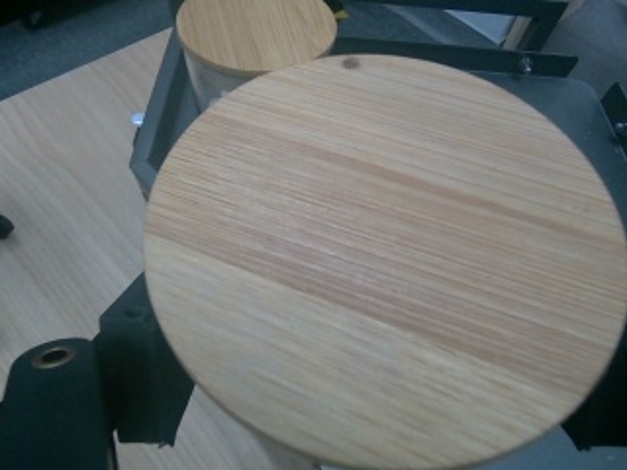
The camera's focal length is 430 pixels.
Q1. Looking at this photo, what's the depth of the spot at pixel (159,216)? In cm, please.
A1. 7.2 centimeters.

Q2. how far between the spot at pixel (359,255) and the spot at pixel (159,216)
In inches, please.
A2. roughly 1.4 inches

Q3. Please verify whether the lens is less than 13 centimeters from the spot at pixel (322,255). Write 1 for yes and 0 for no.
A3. 1

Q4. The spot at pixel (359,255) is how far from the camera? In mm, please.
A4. The depth is 68 millimeters.

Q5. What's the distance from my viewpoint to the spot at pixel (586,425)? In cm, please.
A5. 7.8 centimeters from the camera.

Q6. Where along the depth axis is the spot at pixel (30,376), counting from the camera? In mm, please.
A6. It's about 65 millimeters away.

